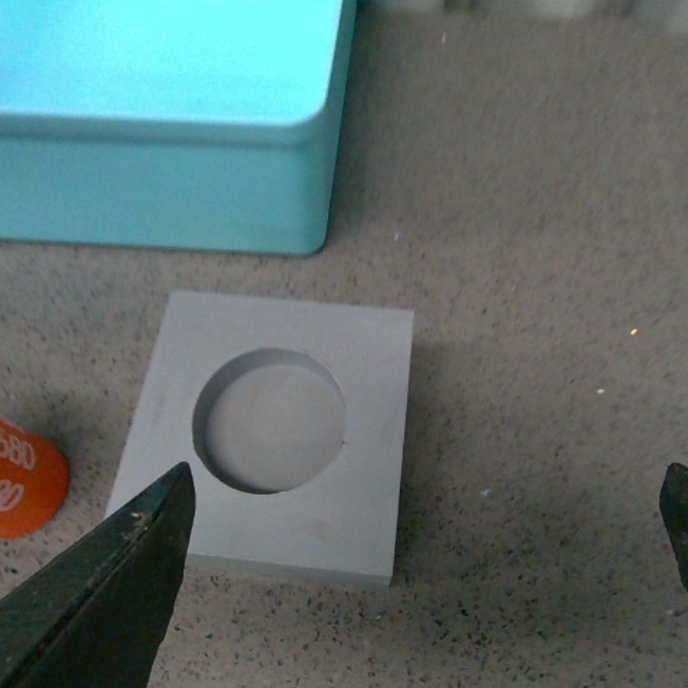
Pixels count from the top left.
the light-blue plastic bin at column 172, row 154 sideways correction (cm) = 8.6 left
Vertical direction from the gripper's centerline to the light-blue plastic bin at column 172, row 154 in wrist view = up
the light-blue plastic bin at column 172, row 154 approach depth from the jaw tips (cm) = 15.8
